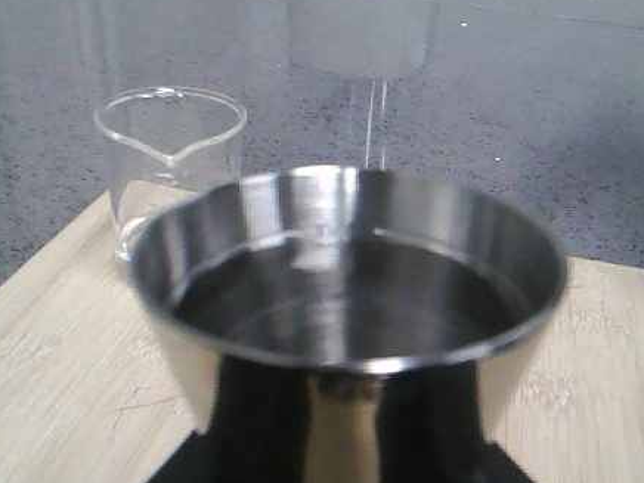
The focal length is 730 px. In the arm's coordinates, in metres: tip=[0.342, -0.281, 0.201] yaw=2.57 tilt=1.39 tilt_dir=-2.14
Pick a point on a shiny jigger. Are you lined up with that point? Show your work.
Shiny jigger: at (347, 318)
Where the gripper would land if lowered vertically: (338, 440)
Error right in the picture ≈ 0.000 m
Error up in the picture ≈ -0.002 m
Picture right, in the arm's axes = (cos(yaw), sin(yaw)) = (cos(2.57), sin(2.57)) = (-0.841, 0.541)
Picture up, in the arm's axes = (-sin(yaw), cos(yaw)) = (-0.541, -0.841)
Move = error right × picture right + error up × picture up = 0.000 × (-0.841, 0.541) + (-0.002) × (-0.541, -0.841) = (0.001, 0.002) m
New position = tip + move = (0.342, -0.281) + (0.001, 0.002) = (0.343, -0.279) m
Distance to move = √(0.001² + 0.002²) = 0.002 m
Lined up (within 0.02 m)? 0.002 < 0.02, so yes
